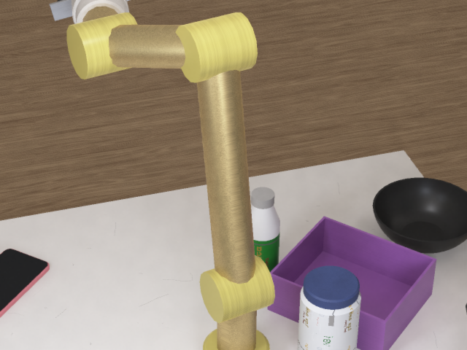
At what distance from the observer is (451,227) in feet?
5.702

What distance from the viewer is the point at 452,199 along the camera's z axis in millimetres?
1752

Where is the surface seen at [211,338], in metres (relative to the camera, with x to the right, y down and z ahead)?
(-0.026, 0.201, 1.508)

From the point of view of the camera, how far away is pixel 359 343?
5.054 ft

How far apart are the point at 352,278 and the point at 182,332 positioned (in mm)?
245

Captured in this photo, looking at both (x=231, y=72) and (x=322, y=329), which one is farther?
(x=322, y=329)

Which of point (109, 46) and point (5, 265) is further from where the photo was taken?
point (5, 265)

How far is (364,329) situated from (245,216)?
0.813 ft

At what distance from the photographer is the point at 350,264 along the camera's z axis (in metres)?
1.676

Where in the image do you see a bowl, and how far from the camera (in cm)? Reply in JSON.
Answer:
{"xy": [422, 214], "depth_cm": 176.2}

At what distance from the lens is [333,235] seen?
5.486ft

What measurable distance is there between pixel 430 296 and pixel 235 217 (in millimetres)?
376

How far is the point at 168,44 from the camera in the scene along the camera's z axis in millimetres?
1314

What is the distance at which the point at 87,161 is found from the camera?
3.370m

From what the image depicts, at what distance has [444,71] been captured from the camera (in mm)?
3777

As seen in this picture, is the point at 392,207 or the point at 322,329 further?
the point at 392,207

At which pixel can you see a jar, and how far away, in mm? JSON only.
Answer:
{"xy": [329, 310], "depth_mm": 1437}

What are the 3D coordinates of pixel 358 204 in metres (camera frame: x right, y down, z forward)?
(0.183, 0.043, 1.792)

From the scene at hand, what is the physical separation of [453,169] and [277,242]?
6.035ft
